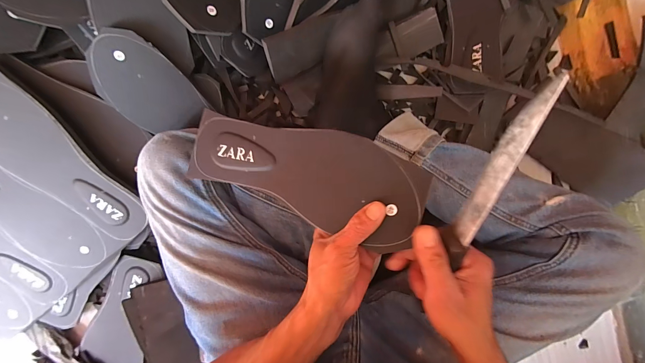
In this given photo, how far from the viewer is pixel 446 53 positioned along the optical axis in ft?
1.477

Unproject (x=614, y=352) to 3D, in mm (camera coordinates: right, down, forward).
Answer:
(564, 329, 534)

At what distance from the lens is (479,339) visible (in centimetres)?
23.3

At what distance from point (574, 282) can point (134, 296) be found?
1.922 ft

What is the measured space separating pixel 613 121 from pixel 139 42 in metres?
0.687

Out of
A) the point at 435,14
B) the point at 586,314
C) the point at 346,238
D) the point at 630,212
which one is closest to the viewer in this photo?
the point at 346,238

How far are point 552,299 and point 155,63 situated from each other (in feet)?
1.860

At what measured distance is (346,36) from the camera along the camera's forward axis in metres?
0.383

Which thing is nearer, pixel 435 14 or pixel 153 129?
pixel 153 129

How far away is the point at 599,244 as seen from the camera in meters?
0.317

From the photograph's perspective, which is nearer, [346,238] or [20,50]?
[346,238]

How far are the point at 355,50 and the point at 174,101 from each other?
26.0 centimetres

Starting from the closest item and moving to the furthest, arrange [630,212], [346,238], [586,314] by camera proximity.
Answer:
[346,238]
[586,314]
[630,212]

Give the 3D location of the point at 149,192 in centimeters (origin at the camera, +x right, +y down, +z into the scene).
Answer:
(-20.7, 1.3, 33.2)

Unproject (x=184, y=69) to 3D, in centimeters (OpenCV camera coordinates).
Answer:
(-18.9, -15.3, 37.8)

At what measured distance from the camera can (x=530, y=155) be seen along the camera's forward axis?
1.629 feet

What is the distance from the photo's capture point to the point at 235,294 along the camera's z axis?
1.180 ft

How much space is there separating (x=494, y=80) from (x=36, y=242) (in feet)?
2.336

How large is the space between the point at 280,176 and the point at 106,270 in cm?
35.4

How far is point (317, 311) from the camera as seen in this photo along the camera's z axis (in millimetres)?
254

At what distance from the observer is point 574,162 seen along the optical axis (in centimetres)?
46.8

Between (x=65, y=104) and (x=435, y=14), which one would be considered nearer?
(x=65, y=104)

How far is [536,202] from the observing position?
0.360 metres
